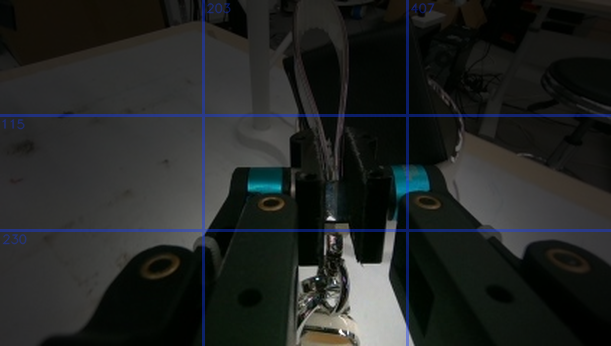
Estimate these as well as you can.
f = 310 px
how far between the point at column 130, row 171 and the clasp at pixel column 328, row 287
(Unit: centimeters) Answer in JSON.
{"value_cm": 28}
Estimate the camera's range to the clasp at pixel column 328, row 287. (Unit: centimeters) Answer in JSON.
{"value_cm": 12}
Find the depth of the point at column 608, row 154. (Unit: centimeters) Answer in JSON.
{"value_cm": 143}
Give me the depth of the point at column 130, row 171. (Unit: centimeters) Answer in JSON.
{"value_cm": 32}
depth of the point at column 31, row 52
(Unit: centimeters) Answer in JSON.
{"value_cm": 161}
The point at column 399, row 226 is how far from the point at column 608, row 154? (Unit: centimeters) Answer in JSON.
{"value_cm": 194}
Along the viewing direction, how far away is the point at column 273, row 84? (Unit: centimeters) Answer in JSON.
{"value_cm": 47}
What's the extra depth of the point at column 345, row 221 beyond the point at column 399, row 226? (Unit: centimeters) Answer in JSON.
{"value_cm": 3}
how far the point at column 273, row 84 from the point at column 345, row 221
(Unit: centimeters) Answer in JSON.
{"value_cm": 40}
